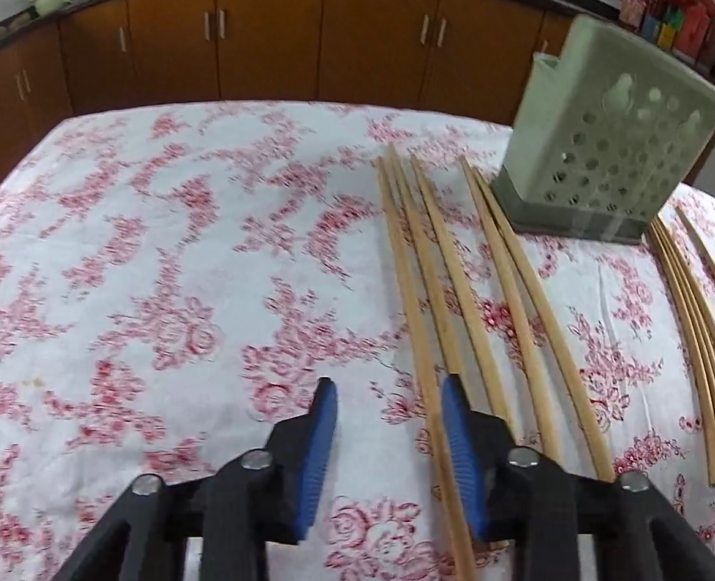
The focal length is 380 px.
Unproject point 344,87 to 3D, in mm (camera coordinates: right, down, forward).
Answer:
(-59, -739, 1244)

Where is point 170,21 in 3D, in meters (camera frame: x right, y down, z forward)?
(-0.706, -0.966, 0.986)

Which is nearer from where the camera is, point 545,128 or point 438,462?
point 438,462

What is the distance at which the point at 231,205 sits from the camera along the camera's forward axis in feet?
0.729

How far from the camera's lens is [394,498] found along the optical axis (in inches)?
4.90

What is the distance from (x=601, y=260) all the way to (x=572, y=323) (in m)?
0.073

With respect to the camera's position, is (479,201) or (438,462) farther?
(479,201)

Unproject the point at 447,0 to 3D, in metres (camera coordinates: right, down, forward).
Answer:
(0.275, -0.969, 0.962)

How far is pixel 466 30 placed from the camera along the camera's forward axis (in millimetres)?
1039

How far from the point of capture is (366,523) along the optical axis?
0.386 feet

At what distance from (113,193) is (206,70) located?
4.151ft

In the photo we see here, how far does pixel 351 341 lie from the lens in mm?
168

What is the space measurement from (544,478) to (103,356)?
0.181m

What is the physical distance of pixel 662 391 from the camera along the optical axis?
15.5 cm

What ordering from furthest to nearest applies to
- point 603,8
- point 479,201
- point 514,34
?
point 603,8 → point 514,34 → point 479,201

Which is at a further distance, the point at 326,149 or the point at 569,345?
the point at 326,149

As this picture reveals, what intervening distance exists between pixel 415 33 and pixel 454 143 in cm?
109.3

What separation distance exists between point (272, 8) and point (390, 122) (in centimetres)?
111.5

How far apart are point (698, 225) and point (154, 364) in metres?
0.490

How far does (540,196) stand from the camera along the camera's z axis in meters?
0.209

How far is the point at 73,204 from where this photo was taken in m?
0.217

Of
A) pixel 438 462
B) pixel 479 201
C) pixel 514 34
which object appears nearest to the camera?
pixel 438 462

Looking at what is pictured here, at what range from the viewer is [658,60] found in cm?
12.1
